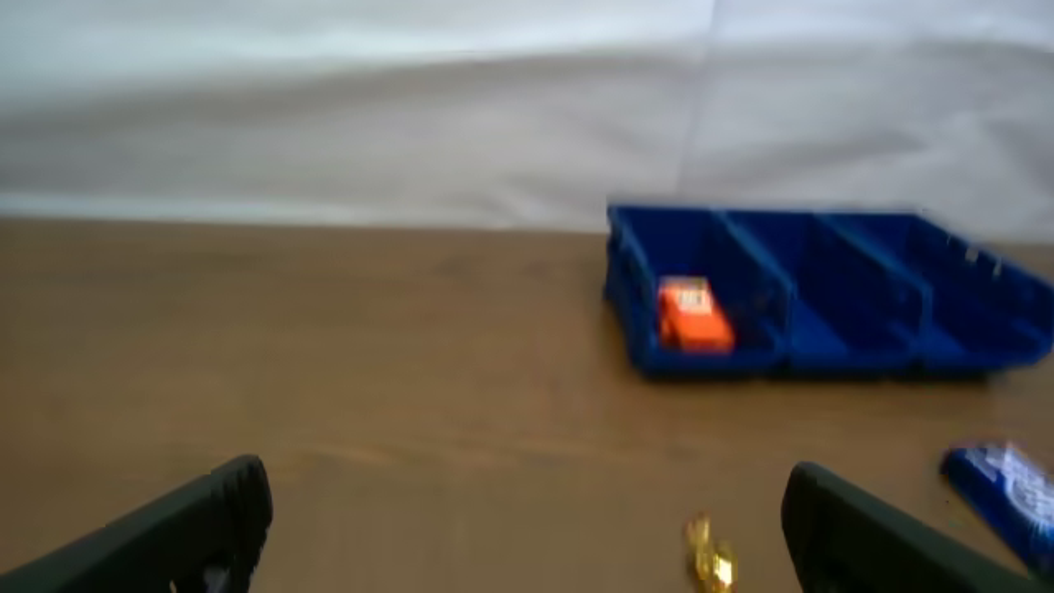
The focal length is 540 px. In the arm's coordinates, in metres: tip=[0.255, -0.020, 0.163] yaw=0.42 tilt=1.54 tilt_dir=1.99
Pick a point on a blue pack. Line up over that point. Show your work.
Blue pack: at (997, 478)
Spot straight below the gripper: below the image
Error right in the image ≈ 0.264 m
Error up in the image ≈ 0.158 m
Image right, in the arm's axes = (cos(yaw), sin(yaw)) = (cos(0.42), sin(0.42)) = (0.913, 0.408)
Image up, in the arm's axes = (-sin(yaw), cos(yaw)) = (-0.408, 0.913)
Move = error right * image right + error up * image up = 0.264 * (0.913, 0.408) + 0.158 * (-0.408, 0.913) = (0.177, 0.252) m
New position = tip + move = (0.255, -0.020) + (0.177, 0.252) = (0.432, 0.232) m
Length of the move = sqrt(0.177^2 + 0.252^2) = 0.308 m
Lined up to begin with (within 0.02 m)? 0.308 >= 0.02, so no
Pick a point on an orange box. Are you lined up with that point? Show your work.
Orange box: at (694, 323)
Spot straight below the gripper: below the image
Error right in the image ≈ 0.117 m
Error up in the image ≈ 0.265 m
Image right, in the arm's axes = (cos(yaw), sin(yaw)) = (cos(0.42), sin(0.42)) = (0.913, 0.408)
Image up, in the arm's axes = (-sin(yaw), cos(yaw)) = (-0.408, 0.913)
Move = error right * image right + error up * image up = 0.117 * (0.913, 0.408) + 0.265 * (-0.408, 0.913) = (-0.001, 0.290) m
New position = tip + move = (0.255, -0.020) + (-0.001, 0.290) = (0.254, 0.270) m
Length of the move = sqrt((-0.001)^2 + 0.290^2) = 0.290 m
Lined up (within 0.02 m)? 0.290 >= 0.02, so no
